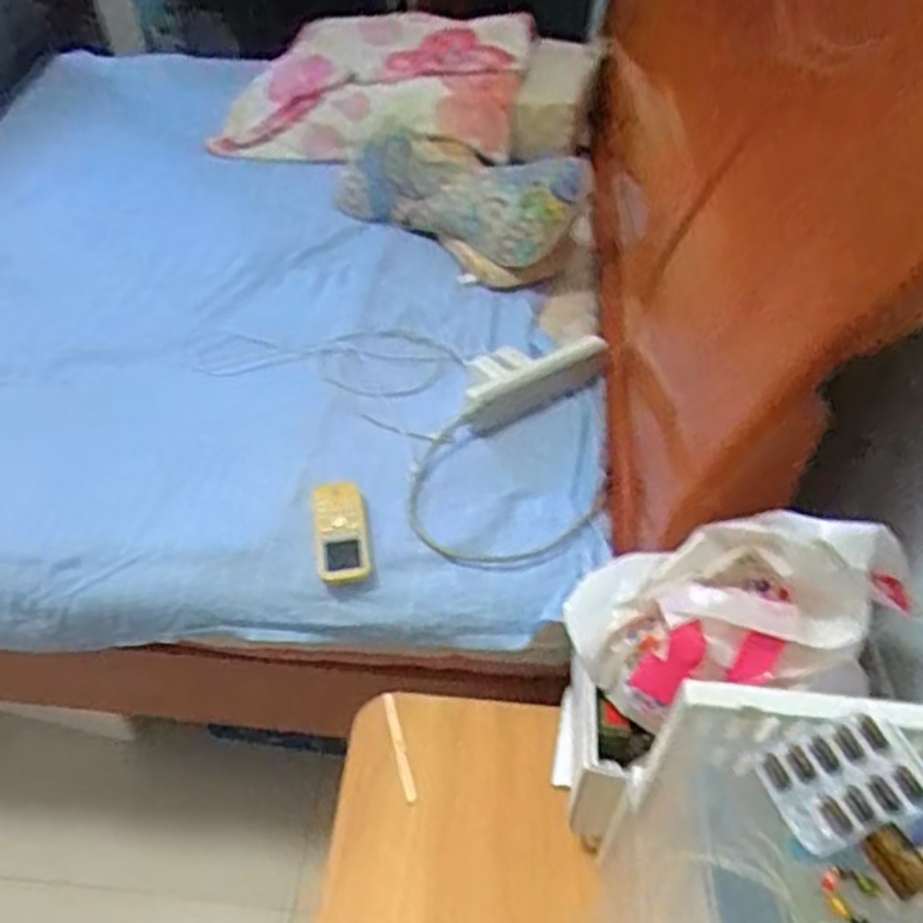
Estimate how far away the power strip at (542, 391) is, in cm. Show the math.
Endpoints: (461, 421), (607, 349)
Actual size ≈ 20.6 cm
Size in the image = sqrt((607 - 461)^2 + (421 - 349)^2) = 163 px
Focal length ≈ 840 px
Distance from the camera = focal length * actual size / size in the image = 840 * 20.6 / 163 = 106.2 cm
